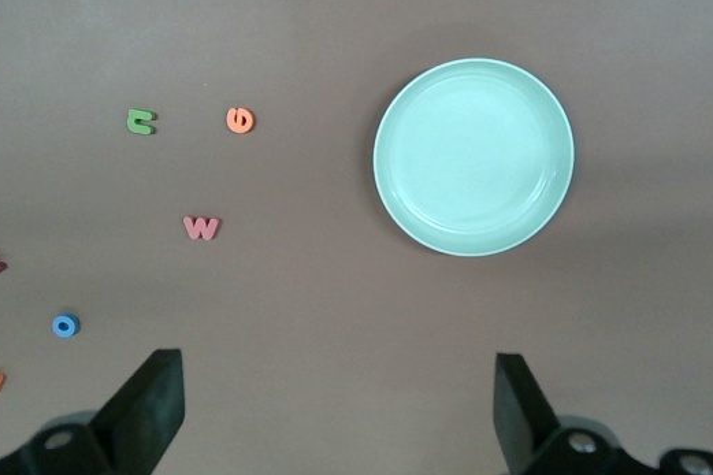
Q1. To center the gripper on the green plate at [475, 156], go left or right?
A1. right

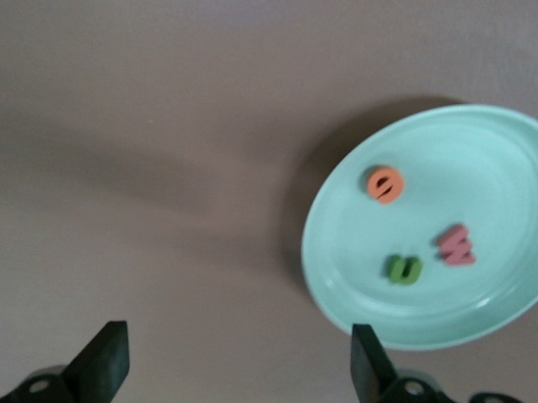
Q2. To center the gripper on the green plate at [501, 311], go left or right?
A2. right

